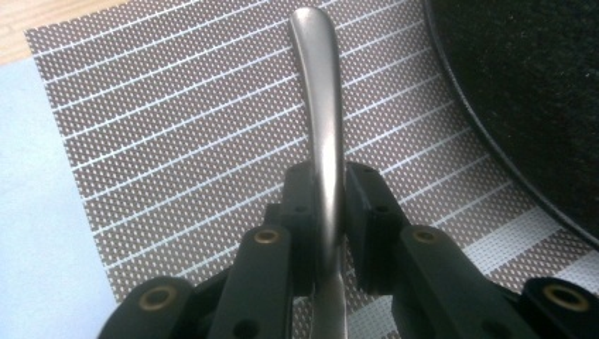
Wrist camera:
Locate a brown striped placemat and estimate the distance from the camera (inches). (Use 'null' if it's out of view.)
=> (175, 141), 4.4 in
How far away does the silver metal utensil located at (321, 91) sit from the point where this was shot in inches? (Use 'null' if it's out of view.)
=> The camera is 3.9 in from the silver metal utensil located at (321, 91).
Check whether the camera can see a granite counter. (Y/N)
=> N.
